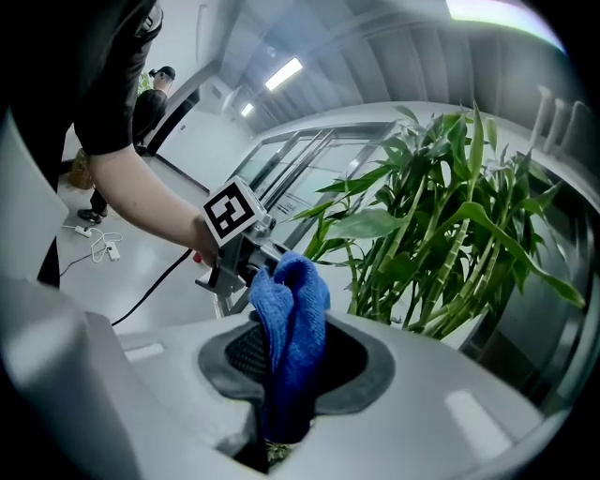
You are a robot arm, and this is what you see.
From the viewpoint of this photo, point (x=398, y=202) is 0.24 metres away.
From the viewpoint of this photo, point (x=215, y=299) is 1.52 metres away.
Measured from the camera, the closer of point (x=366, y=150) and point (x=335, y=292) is point (x=335, y=292).
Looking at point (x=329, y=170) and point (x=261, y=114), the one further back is point (x=261, y=114).
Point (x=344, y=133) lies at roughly 1.52 metres from the camera.
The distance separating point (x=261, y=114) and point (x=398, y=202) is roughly 5.31 metres.
